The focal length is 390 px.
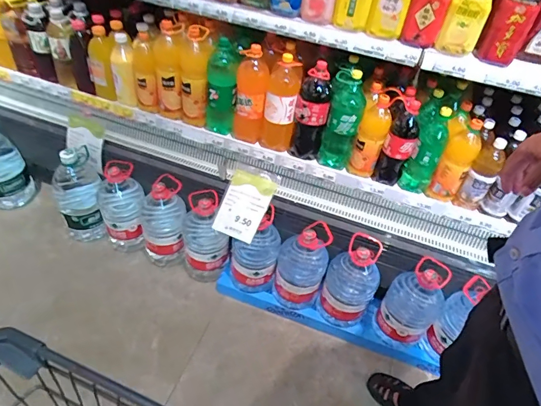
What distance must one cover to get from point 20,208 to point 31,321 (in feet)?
1.97

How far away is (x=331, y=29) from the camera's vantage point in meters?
1.06

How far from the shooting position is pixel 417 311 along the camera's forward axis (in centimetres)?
116.0

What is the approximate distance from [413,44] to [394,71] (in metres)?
0.25

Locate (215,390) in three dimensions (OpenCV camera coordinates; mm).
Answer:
(-159, 538, 1132)

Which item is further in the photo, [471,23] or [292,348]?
[292,348]

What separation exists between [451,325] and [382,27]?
855 mm

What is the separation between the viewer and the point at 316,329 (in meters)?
1.28

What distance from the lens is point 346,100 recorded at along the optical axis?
115.1cm

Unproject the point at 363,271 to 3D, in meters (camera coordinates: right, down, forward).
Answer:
(0.269, 0.198, 1.138)

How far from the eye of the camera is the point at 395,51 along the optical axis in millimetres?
1048

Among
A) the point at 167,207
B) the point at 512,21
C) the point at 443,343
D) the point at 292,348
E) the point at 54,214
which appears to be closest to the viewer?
the point at 512,21

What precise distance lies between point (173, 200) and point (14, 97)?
827 millimetres

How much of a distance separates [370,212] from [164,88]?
0.76 meters

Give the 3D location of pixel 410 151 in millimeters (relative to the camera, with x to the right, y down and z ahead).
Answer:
(408, -150, 1144)

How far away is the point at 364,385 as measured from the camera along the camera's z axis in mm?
1186

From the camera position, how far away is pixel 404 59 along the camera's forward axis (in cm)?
105.9

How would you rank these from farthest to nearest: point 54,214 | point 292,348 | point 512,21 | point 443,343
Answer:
point 54,214 → point 292,348 → point 443,343 → point 512,21

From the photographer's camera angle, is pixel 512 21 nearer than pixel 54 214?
Yes

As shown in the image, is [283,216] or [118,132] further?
[118,132]

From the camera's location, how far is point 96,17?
1463 mm

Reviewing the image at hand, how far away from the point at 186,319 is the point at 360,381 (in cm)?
57.7

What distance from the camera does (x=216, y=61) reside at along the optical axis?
1.16 m
